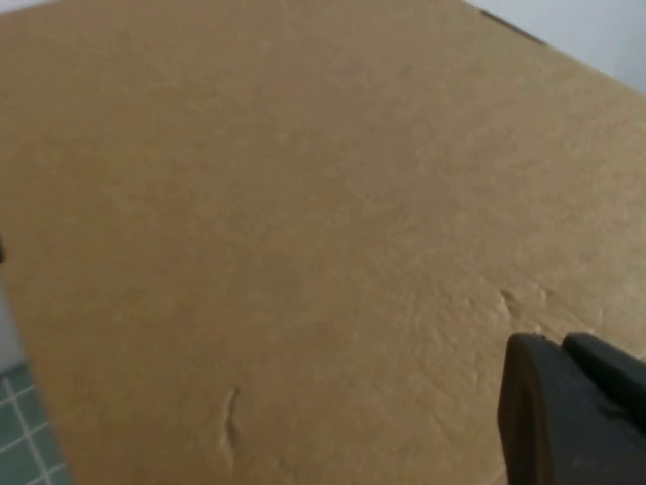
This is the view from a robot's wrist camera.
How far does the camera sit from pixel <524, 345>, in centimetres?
~11.0 cm

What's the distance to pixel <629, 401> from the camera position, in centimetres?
~9.0 cm

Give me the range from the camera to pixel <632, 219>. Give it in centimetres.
~25.1 cm

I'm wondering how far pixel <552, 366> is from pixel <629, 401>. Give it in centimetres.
~1.3 cm

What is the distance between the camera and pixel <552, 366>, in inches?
~4.0 in

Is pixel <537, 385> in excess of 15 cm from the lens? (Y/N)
N

